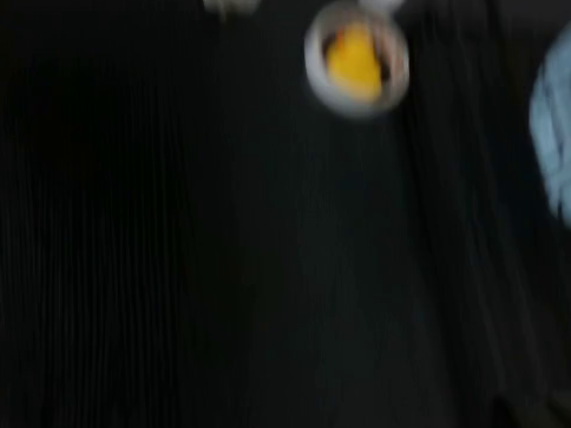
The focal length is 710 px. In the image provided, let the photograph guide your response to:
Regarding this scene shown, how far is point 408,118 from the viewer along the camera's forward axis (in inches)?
24.92

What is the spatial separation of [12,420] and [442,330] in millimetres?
329

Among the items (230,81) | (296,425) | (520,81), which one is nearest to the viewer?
(296,425)

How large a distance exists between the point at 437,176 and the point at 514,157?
0.271 feet

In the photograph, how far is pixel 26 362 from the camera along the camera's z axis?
0.453 meters

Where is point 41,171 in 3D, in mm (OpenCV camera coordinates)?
(-171, -30, 501)

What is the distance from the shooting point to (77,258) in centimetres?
48.8

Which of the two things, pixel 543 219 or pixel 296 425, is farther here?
pixel 543 219

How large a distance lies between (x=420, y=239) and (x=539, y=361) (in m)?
0.138

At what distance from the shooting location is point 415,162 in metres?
0.620

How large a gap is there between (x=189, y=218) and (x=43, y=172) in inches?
4.24

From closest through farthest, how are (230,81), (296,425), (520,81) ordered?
(296,425) → (230,81) → (520,81)

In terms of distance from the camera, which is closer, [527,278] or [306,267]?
[306,267]

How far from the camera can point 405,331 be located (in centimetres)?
56.3

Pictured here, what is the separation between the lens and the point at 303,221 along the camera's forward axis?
56.2 centimetres

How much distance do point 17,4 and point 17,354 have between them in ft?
0.859

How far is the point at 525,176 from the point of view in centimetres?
65.0

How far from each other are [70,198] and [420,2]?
37.2 centimetres

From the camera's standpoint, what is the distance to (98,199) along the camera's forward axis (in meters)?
0.508

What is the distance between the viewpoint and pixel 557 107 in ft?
2.103

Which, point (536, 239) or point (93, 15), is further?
point (536, 239)

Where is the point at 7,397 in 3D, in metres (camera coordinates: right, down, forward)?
(-0.175, 0.116, 0.442)

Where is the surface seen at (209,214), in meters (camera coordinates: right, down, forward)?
(-0.057, 0.000, 0.536)
